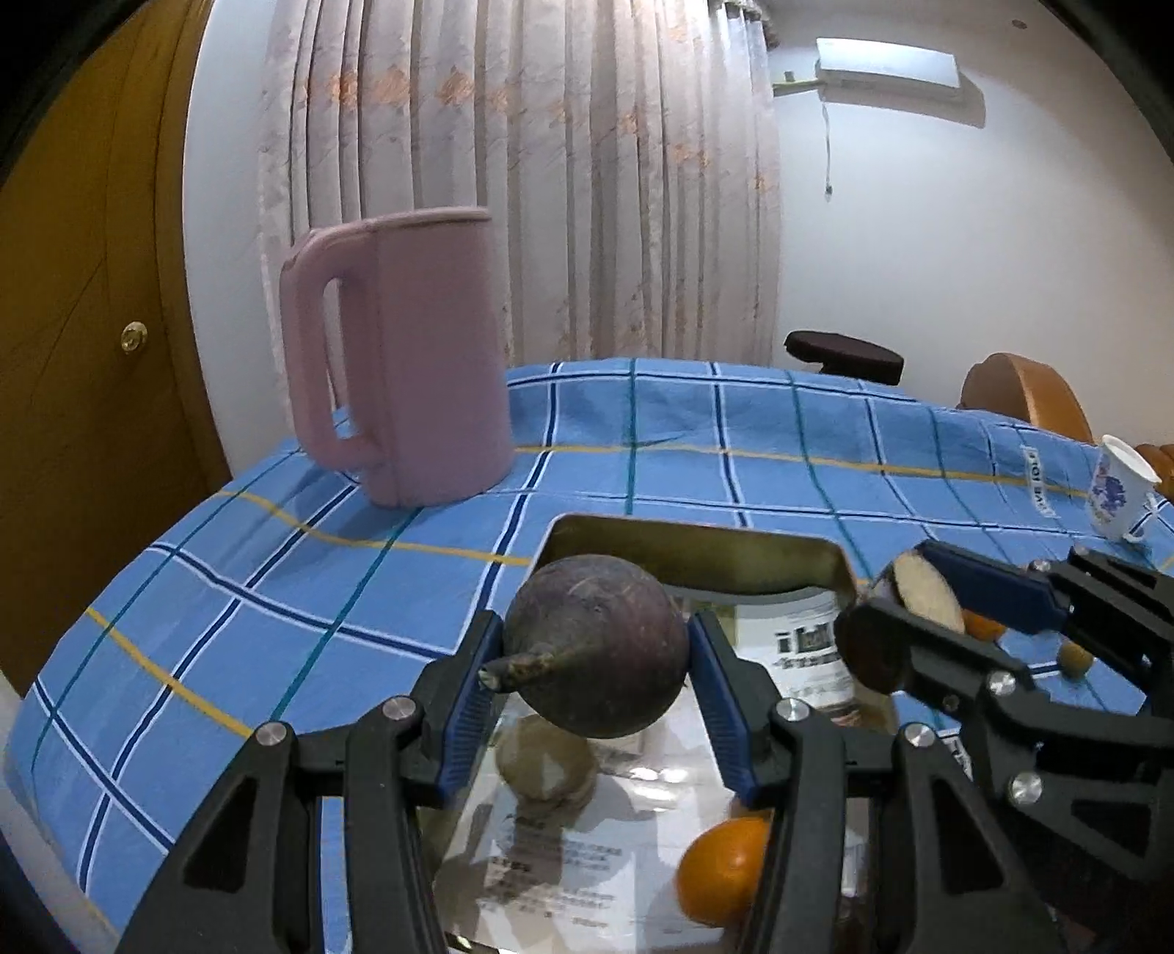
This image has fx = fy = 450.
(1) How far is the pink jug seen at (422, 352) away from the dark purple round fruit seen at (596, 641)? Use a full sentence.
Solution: From the pink jug seen at (422, 352) to the dark purple round fruit seen at (596, 641) it is 0.250 m.
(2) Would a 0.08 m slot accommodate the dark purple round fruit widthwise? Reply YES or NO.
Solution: YES
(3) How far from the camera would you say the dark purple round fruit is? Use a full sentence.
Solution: The camera is separated from the dark purple round fruit by 0.096 m.
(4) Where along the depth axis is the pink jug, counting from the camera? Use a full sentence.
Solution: The depth of the pink jug is 0.275 m.
